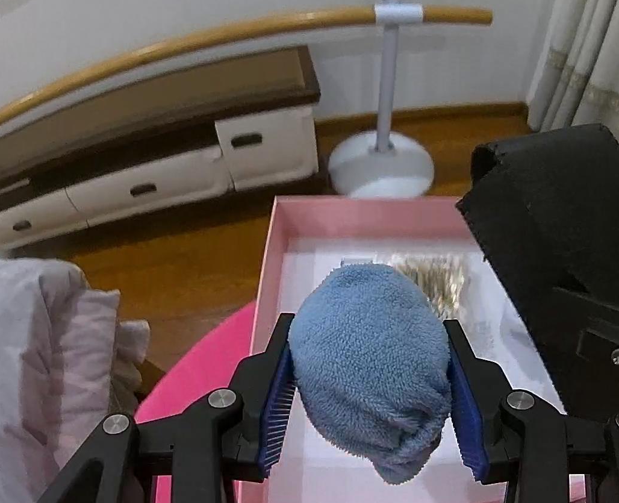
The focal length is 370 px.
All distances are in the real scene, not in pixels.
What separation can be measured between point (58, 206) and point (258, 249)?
2.121 feet

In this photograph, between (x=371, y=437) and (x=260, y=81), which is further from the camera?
(x=260, y=81)

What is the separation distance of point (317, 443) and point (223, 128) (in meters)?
0.83

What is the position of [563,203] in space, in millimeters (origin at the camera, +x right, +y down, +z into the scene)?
(95, -18, 118)

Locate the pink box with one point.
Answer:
[268,270]

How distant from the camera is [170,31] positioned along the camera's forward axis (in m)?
0.87

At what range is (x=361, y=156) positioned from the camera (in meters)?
1.16

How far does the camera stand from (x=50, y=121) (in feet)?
3.16

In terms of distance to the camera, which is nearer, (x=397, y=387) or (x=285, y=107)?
(x=397, y=387)

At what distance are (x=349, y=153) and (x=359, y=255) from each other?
926 millimetres

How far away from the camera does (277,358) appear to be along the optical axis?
95mm

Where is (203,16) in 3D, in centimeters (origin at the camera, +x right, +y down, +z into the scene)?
(-31.3, -62.5, 85.9)

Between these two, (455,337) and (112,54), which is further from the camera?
(112,54)

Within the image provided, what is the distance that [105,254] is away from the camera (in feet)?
3.70

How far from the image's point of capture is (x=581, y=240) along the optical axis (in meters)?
0.11

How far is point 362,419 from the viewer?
0.09 meters

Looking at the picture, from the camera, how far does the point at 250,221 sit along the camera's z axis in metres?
1.15

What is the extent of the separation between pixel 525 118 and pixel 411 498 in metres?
1.52
